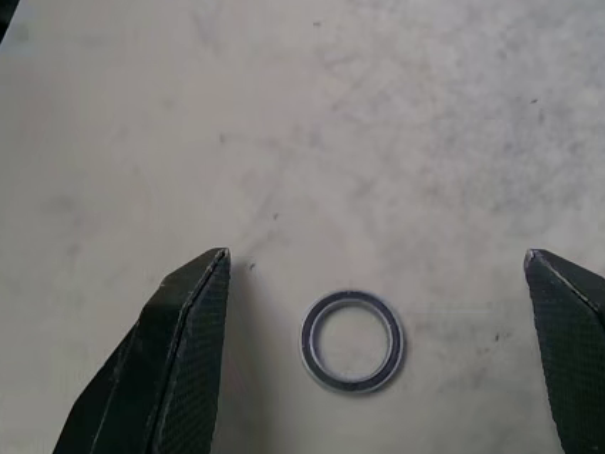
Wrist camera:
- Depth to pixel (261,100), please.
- about 12.7 centimetres
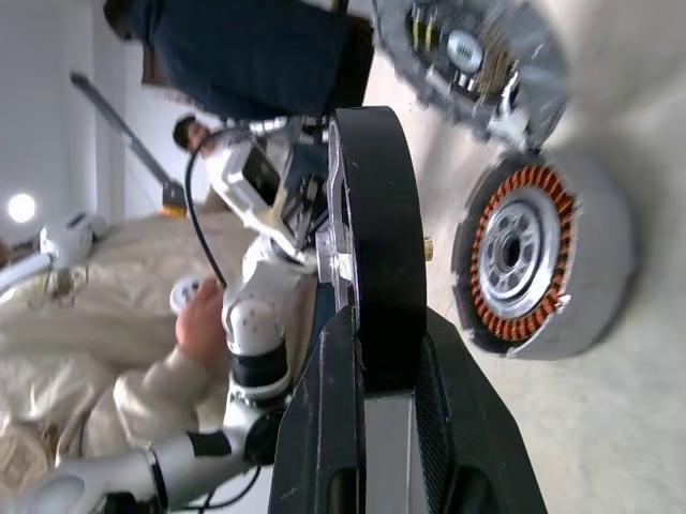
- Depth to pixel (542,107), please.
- about 16.1 centimetres
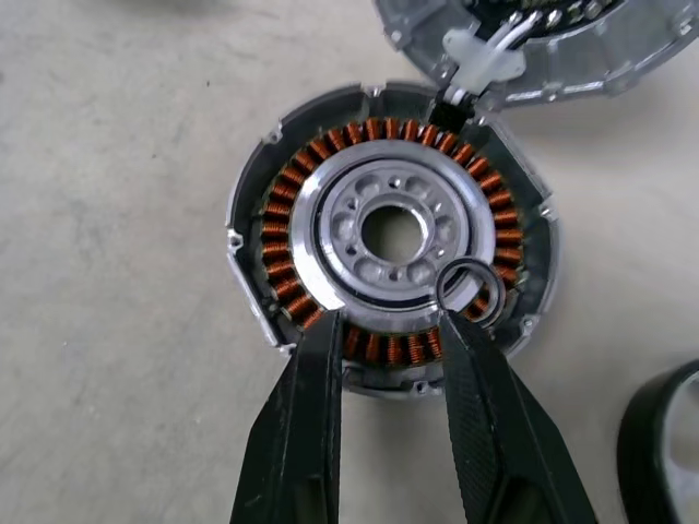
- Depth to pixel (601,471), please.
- about 12.0 centimetres
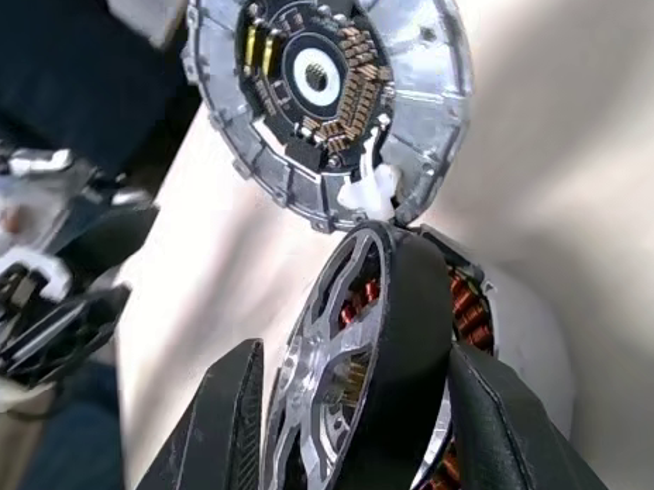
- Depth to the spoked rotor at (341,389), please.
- about 11.1 centimetres
